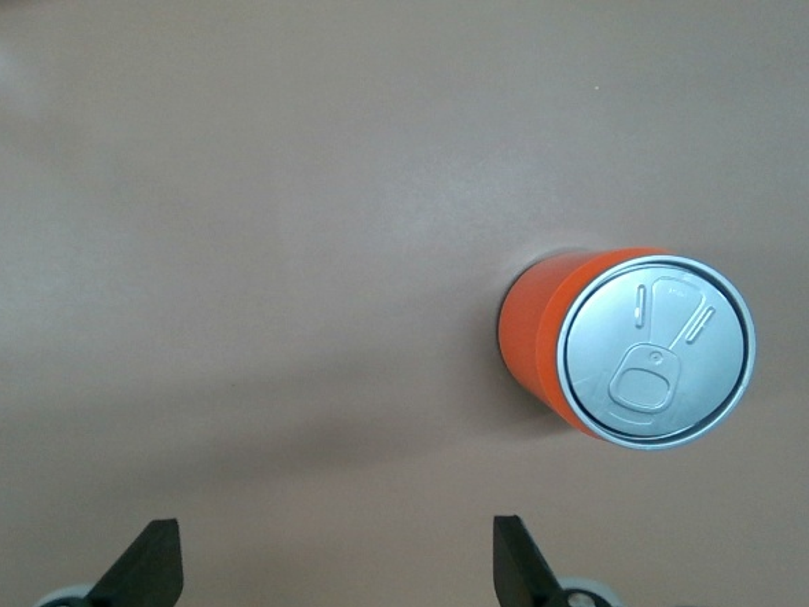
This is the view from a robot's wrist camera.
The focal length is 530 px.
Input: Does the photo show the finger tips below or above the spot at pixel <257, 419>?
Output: The finger tips appear below the spot at pixel <257, 419> in the photo.
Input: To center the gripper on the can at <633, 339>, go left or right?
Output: Right, that's it.
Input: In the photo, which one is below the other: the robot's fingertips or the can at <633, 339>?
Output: In the photo, the robot's fingertips are below the can at <633, 339>.
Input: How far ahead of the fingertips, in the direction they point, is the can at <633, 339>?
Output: Approximately 28.0 centimeters.
